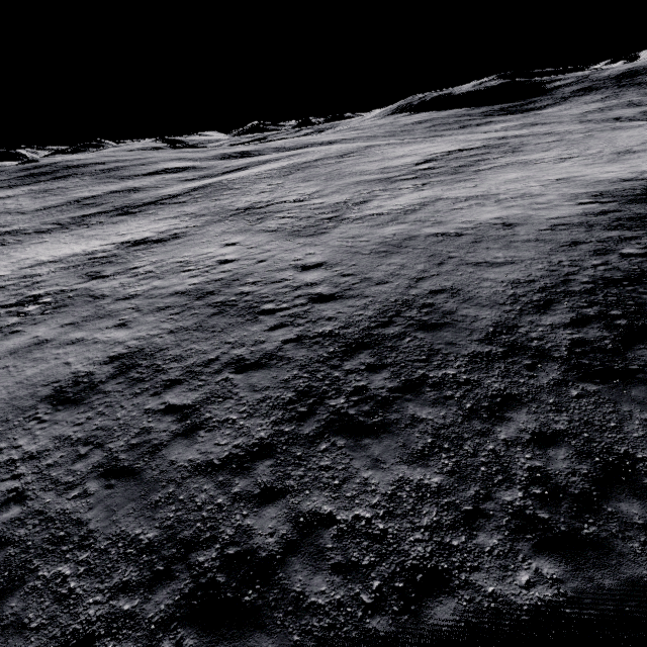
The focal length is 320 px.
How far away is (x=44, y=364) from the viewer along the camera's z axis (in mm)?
11945

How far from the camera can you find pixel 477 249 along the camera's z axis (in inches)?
519

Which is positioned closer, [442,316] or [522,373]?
[522,373]

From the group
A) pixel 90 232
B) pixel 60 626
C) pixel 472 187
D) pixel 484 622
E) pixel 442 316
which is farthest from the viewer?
pixel 90 232

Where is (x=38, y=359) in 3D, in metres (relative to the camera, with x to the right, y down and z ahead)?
(-10.83, 1.37, 12.31)

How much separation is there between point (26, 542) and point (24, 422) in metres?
4.23

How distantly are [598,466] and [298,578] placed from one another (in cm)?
594

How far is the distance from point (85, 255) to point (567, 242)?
30.5 m

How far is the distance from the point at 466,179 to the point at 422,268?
13.7m

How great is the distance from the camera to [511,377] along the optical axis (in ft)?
26.2

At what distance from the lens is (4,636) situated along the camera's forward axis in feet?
18.1

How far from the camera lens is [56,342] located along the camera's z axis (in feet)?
43.4

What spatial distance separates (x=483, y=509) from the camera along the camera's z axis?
5949 mm

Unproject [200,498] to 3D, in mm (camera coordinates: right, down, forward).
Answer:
(-2633, 3759, 6934)

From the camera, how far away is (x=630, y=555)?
16.8ft

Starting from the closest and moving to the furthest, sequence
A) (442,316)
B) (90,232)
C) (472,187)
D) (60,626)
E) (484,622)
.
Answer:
(484,622) → (60,626) → (442,316) → (472,187) → (90,232)

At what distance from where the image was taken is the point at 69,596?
587cm

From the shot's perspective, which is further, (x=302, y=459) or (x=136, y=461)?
(x=136, y=461)

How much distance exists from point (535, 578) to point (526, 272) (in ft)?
30.2

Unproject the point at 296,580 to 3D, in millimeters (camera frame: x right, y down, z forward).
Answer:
(-462, 4433, 5574)

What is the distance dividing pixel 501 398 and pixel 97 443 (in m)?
10.3

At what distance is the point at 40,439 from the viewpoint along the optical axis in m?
8.94

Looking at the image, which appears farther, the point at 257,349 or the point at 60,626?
the point at 257,349
